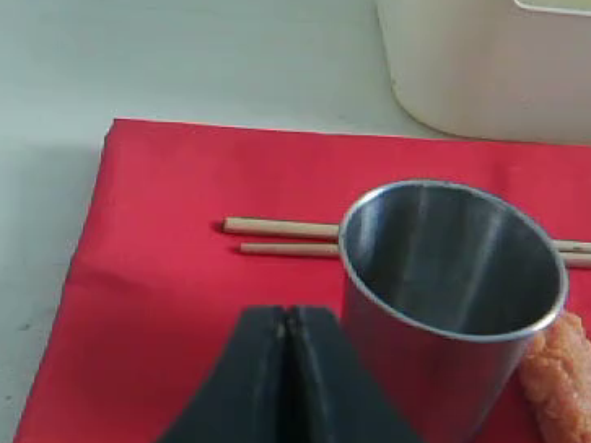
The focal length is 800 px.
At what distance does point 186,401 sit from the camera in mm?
305

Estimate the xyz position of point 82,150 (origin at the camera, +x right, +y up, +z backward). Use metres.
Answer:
(-0.116, 0.038, -0.432)

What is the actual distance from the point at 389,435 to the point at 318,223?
0.303m

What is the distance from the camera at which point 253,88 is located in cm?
49.7

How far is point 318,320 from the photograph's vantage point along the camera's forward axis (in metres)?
0.111

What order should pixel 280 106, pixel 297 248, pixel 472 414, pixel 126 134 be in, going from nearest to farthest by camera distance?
pixel 472 414 → pixel 297 248 → pixel 126 134 → pixel 280 106

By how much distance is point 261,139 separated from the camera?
0.423 meters

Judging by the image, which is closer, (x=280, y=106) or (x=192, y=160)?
(x=192, y=160)

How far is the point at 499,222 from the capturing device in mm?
302

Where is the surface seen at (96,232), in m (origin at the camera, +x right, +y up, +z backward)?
(-0.090, -0.005, -0.363)

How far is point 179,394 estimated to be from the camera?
0.307 meters

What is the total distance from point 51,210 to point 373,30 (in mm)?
286

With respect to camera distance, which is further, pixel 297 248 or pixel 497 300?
pixel 297 248

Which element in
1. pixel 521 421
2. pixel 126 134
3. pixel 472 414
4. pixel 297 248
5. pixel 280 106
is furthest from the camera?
pixel 280 106

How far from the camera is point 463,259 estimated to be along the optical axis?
1.033ft

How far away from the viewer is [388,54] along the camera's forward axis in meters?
0.525

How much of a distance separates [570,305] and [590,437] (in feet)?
0.271

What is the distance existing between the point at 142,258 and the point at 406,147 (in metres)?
0.159

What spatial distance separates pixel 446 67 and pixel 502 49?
33 mm

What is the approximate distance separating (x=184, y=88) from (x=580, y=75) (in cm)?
23.1

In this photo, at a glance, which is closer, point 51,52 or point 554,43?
point 554,43

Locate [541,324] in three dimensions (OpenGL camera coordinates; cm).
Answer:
(7.8, -3.2, -25.9)

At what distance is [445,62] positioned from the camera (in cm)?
44.9
